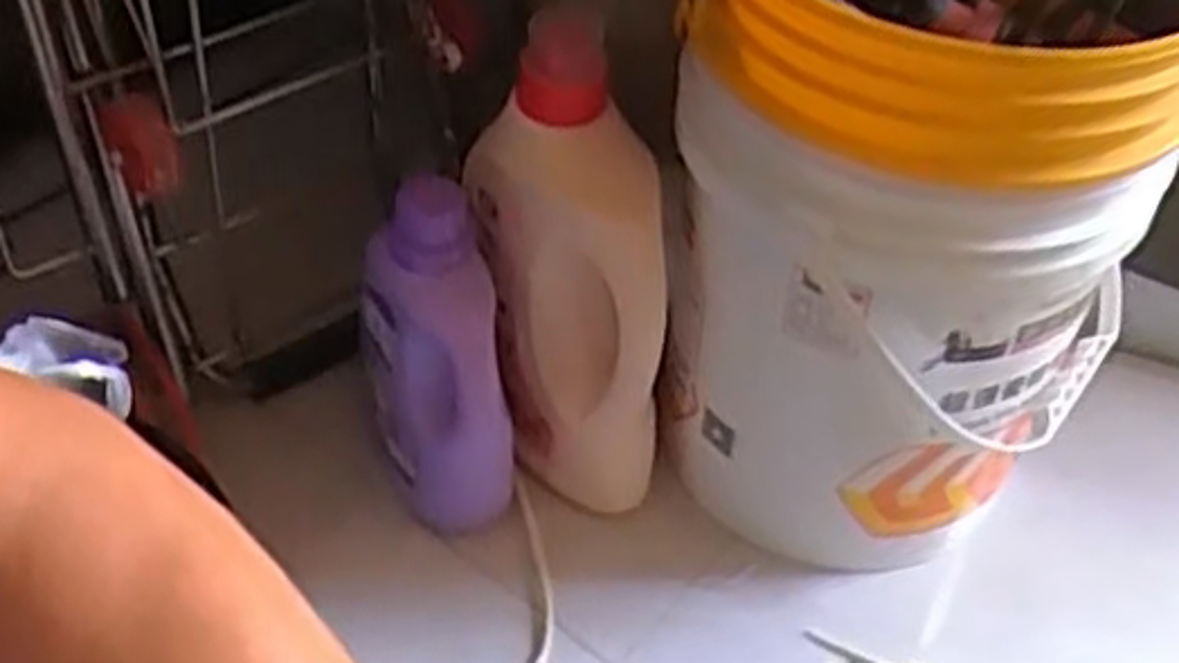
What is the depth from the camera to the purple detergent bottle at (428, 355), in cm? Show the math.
Edge pixels: (410, 175), (456, 534)
True size across the view ≈ 25.9 cm
Apparent size = √((456 - 410)² + (534 - 175)²) = 362 px
Focal length ≈ 1380 px
Distance = focal length × true size / apparent size = 1380 × 25.9 / 362 = 98.7 cm
